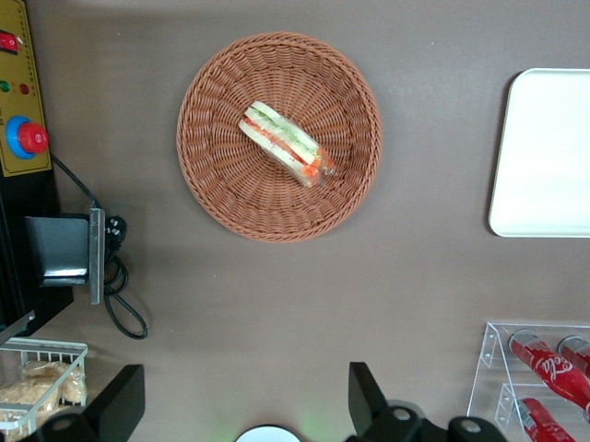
### Give the depth of point 77,152 relative to the camera.
56.1 centimetres

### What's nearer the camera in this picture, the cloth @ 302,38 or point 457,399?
I'd need a view that shows the cloth, and this one doesn't.

### For this image, determine the depth of the reddish-brown basket @ 230,197.
56.9 centimetres

### Where along the depth axis is the sandwich @ 282,145, counting from the camera?
46.6 centimetres

